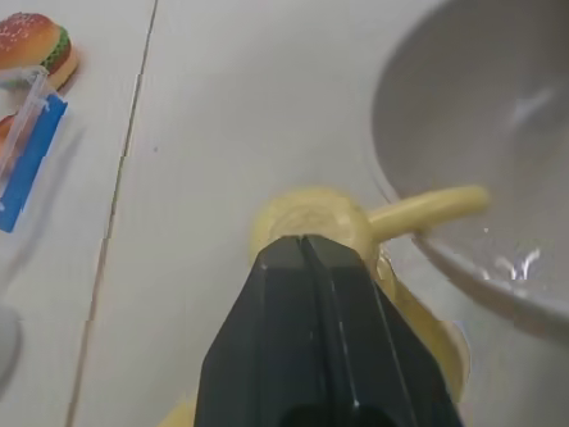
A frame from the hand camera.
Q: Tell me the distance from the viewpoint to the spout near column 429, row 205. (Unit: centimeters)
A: Depth: 11.6 cm.
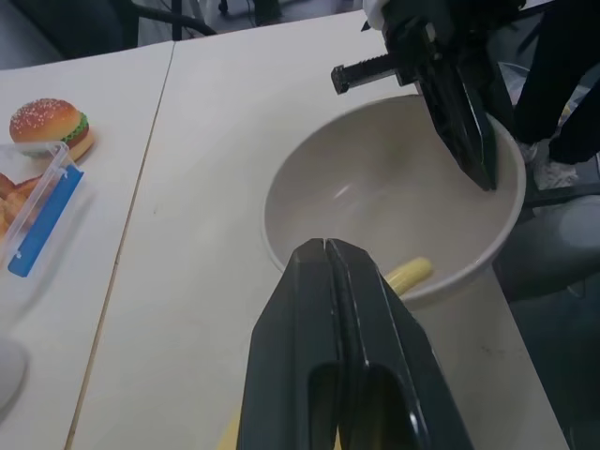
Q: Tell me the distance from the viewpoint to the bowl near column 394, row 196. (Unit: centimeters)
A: Depth: 23.5 cm.
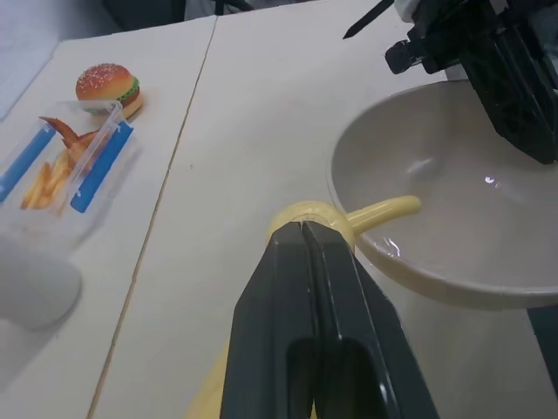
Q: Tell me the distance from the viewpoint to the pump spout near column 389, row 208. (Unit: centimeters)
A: Depth: 12.2 cm.
